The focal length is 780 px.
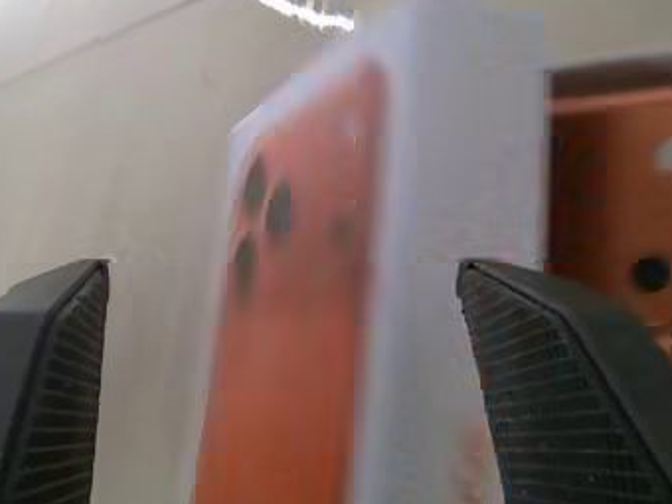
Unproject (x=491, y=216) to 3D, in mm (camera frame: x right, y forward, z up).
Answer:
(27, 143, 6)

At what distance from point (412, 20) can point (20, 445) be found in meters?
0.111

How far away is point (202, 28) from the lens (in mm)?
346

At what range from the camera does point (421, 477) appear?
0.421 ft

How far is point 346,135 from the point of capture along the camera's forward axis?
15.4 centimetres

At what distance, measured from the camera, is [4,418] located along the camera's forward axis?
61 mm

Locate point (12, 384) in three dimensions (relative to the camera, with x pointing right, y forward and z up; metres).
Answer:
(-0.028, 0.064, -0.011)

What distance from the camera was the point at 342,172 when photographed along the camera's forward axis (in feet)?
0.499

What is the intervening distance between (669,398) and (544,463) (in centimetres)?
1.7

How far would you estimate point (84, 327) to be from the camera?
0.083m

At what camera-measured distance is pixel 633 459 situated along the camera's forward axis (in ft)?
0.223

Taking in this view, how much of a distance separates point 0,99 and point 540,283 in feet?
1.967

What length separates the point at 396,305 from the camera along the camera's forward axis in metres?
0.132

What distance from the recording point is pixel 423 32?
0.146m

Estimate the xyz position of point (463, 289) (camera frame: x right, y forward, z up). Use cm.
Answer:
(1.7, 11.2, -0.5)

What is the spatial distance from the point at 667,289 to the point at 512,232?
26mm

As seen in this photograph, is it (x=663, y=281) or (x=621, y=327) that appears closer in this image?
(x=621, y=327)

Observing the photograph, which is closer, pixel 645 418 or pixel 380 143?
pixel 645 418

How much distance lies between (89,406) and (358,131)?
84mm

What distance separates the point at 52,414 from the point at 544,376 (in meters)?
0.049
